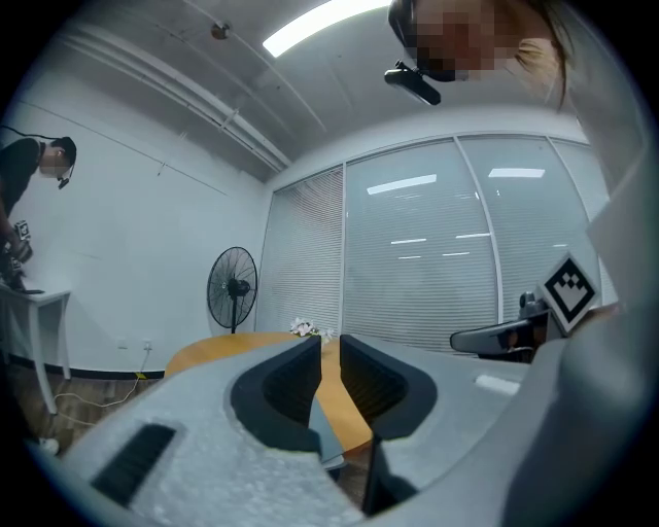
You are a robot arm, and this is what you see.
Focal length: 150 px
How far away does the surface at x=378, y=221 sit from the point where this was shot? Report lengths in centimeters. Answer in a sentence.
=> Measured from the camera, the surface at x=378, y=221 is 121.0cm away.
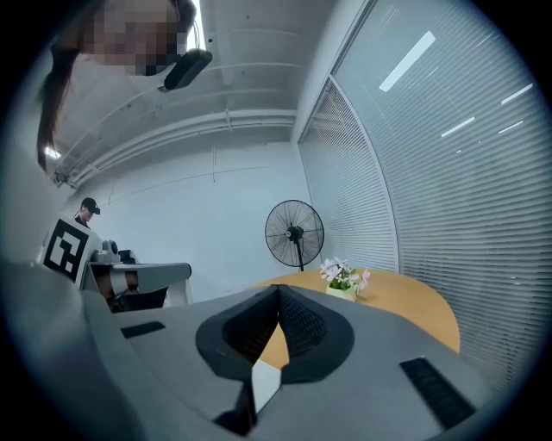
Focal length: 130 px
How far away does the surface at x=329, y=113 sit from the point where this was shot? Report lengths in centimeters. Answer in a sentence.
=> Measured from the camera, the surface at x=329, y=113 is 99.8cm away.
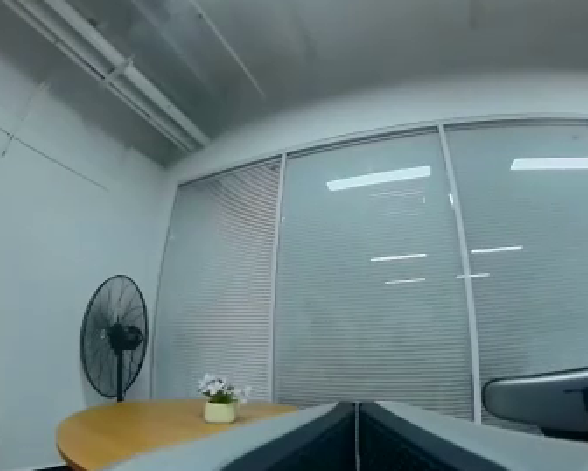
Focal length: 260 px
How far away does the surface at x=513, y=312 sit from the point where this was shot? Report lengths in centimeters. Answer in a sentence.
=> Measured from the camera, the surface at x=513, y=312 is 98.5cm away.
